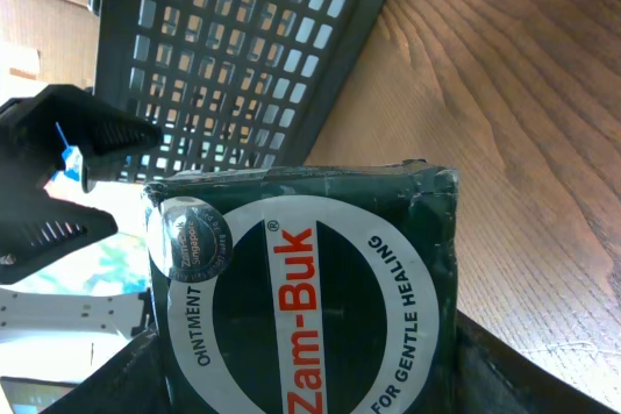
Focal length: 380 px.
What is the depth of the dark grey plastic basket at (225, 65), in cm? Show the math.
Real size ≈ 28.1 cm
Edges: (94, 88), (338, 88)
Size in the image = 338 − 94 = 244 px
Depth = focal length × real size ÷ size in the image = 380 × 28.1 ÷ 244 = 43.8 cm
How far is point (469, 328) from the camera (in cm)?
7.7
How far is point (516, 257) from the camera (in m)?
0.21
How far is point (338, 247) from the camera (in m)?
0.07
